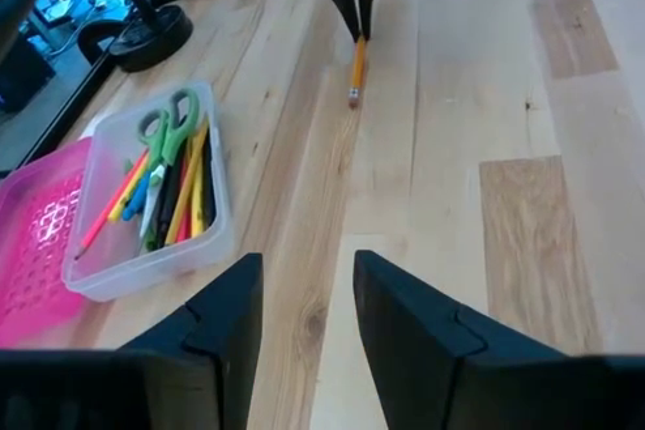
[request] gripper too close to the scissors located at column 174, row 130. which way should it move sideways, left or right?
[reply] right
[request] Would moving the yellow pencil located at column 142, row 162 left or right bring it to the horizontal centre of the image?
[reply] right
